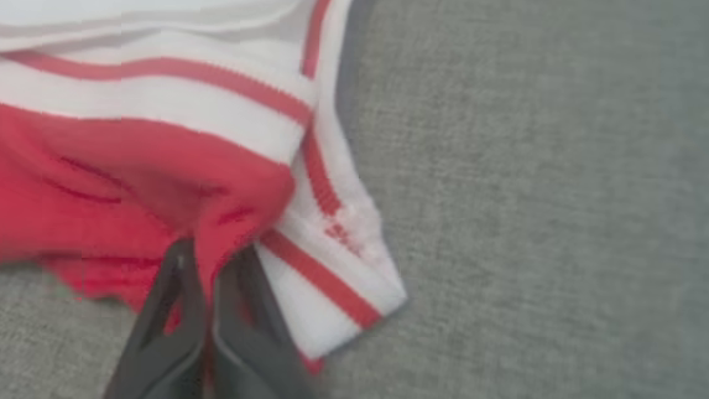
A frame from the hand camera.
which farther the point at (x=660, y=314) or the point at (x=468, y=41) = the point at (x=468, y=41)
the point at (x=418, y=11) vs the point at (x=57, y=331) closest = the point at (x=57, y=331)
the point at (x=558, y=67) z distance from camera = 121 mm
